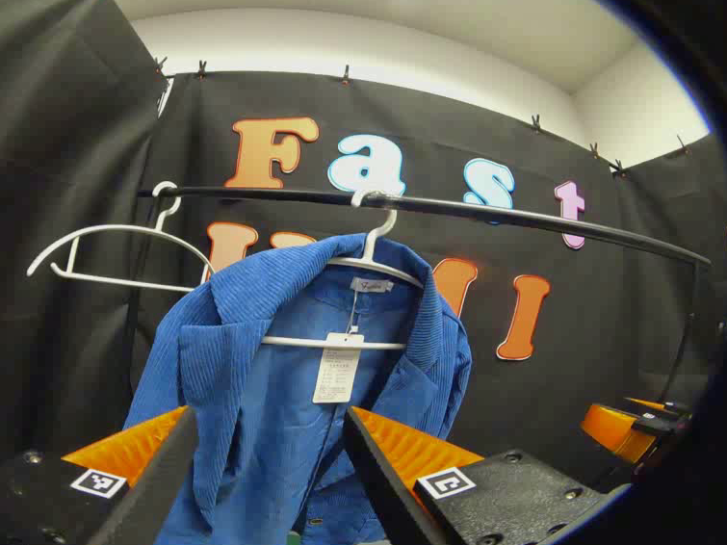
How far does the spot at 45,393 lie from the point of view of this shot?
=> approximately 40.3 centimetres
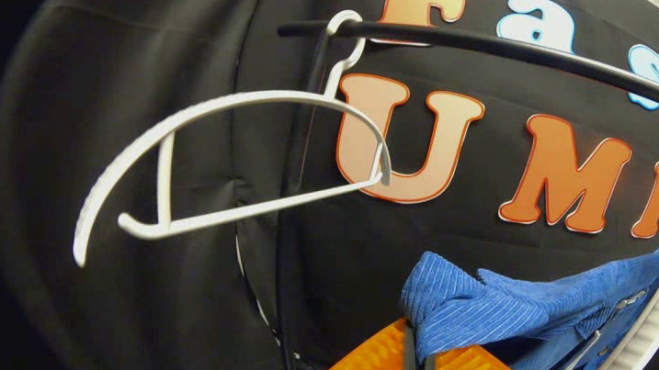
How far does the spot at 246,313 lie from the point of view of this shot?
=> approximately 82.9 centimetres
